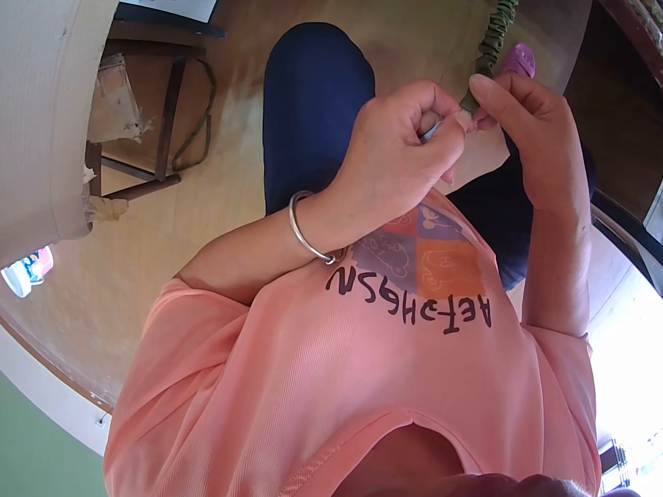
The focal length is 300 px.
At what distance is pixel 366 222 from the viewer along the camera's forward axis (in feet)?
0.610

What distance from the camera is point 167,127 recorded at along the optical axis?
2.079ft

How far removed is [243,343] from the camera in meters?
0.176

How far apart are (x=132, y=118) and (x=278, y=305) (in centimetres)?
34.1

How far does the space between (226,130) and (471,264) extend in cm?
72.4

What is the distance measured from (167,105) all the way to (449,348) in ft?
2.543

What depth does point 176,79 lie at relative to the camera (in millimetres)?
564

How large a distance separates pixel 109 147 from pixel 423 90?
1.010 metres

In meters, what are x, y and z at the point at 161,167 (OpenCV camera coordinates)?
(-0.462, -0.227, 0.693)

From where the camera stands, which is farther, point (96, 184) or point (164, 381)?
point (96, 184)

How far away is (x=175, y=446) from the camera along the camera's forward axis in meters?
0.117

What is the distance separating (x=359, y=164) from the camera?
17.2cm

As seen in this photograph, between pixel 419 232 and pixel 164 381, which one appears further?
pixel 419 232

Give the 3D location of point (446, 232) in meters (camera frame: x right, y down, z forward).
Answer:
(0.113, -0.015, 0.275)

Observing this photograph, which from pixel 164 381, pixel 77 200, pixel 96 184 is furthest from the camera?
pixel 96 184

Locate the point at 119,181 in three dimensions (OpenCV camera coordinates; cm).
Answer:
(-72.6, -23.5, 80.7)

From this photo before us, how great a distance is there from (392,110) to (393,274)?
130 mm

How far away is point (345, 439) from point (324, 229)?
0.443 feet

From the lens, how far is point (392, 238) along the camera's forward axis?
26.6cm

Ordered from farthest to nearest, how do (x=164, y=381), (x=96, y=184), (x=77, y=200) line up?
(x=96, y=184)
(x=77, y=200)
(x=164, y=381)

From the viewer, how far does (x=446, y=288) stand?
9.29 inches

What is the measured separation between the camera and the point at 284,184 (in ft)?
1.199
